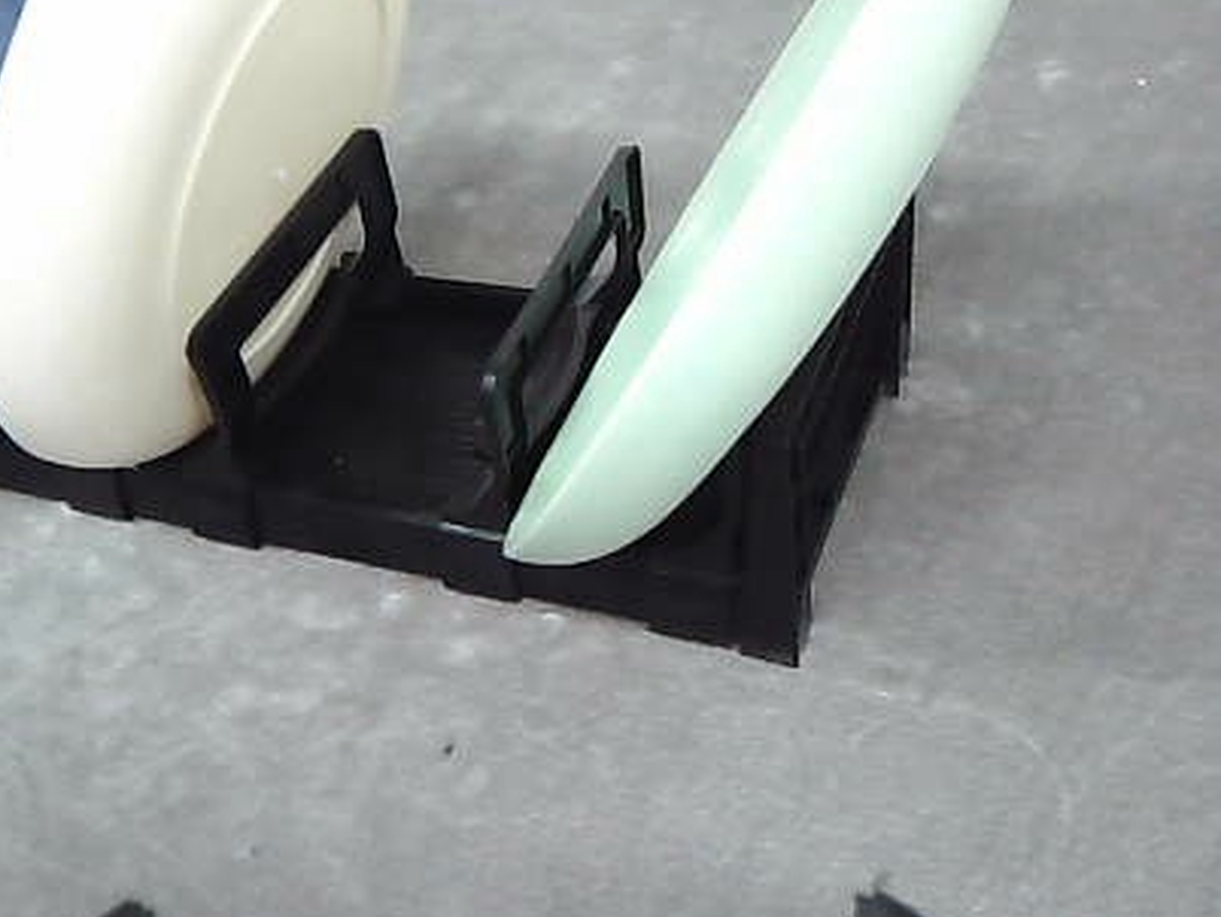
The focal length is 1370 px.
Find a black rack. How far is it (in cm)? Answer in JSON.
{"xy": [390, 444], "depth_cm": 44.2}
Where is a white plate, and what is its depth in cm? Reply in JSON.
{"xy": [208, 40], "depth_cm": 33.4}
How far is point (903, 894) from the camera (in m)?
0.32
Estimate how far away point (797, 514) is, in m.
0.33
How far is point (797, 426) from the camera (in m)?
0.32
